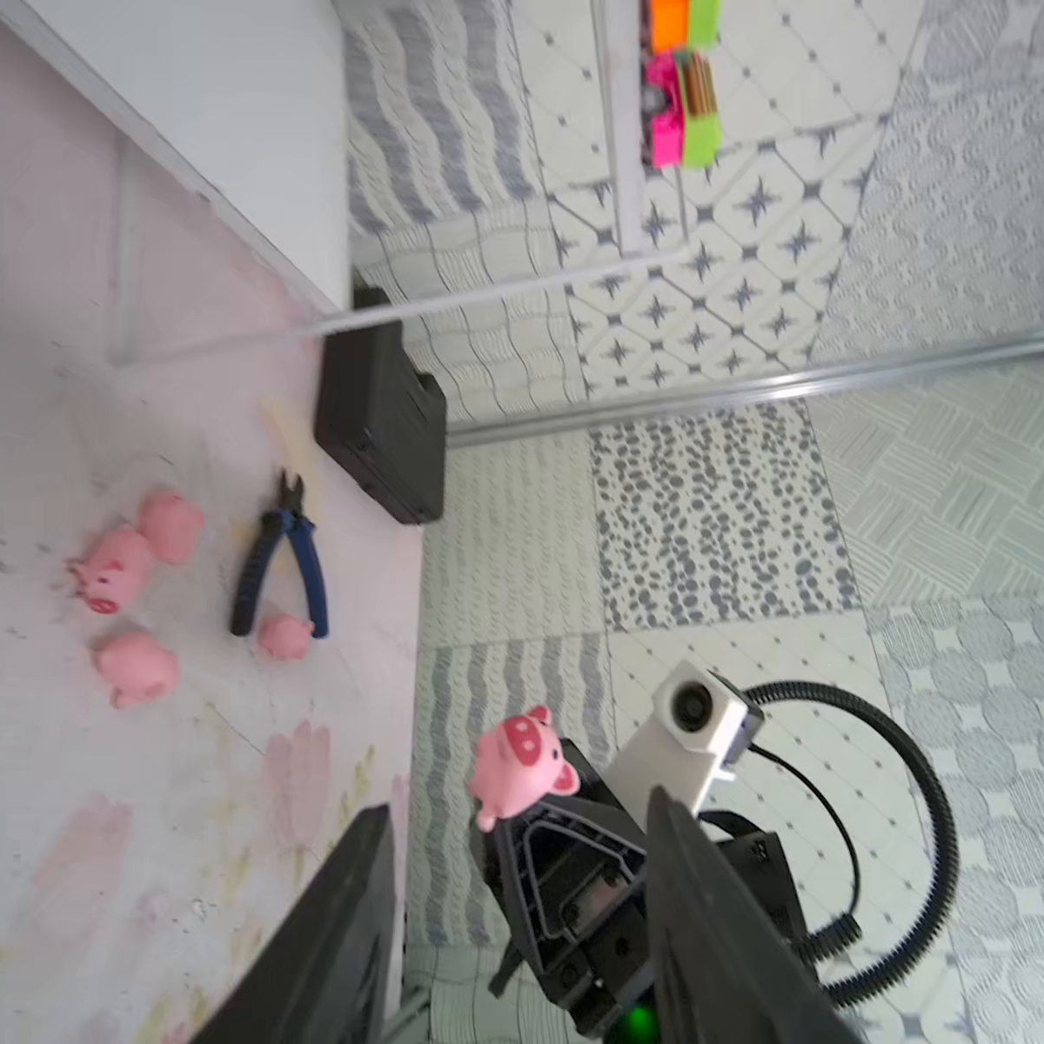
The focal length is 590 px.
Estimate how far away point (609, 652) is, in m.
0.836
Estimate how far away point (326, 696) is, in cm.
56.3
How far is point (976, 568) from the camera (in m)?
0.757
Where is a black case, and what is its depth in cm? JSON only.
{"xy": [381, 411], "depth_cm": 61.4}
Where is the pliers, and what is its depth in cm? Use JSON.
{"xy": [288, 524], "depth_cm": 50.1}
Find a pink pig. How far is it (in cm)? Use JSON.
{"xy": [526, 770], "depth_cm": 18.7}
